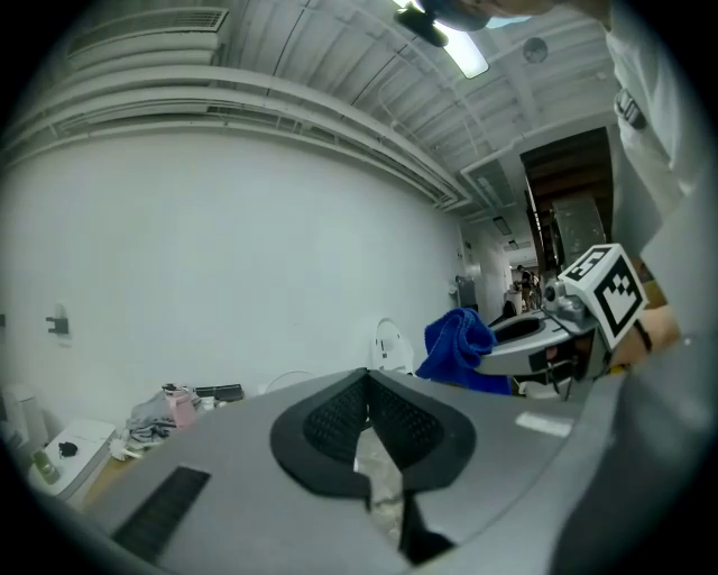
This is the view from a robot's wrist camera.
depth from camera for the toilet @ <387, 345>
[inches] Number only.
56.6
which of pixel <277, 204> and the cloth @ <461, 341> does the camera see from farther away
pixel <277, 204>
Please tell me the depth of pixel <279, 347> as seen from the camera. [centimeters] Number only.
102.8
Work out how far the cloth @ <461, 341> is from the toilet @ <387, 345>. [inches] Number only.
54.6
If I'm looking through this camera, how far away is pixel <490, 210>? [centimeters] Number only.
264.3
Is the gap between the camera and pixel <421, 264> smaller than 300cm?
Yes.
